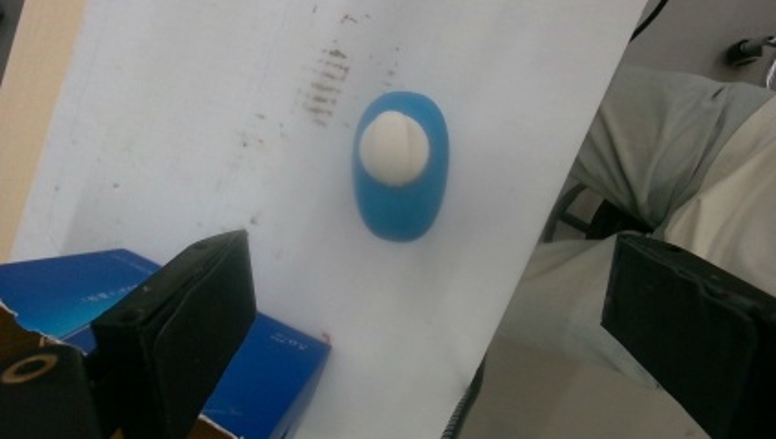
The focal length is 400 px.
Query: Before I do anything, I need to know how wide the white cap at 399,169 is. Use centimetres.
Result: 3.3cm
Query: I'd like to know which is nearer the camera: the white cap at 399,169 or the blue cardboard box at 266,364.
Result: the white cap
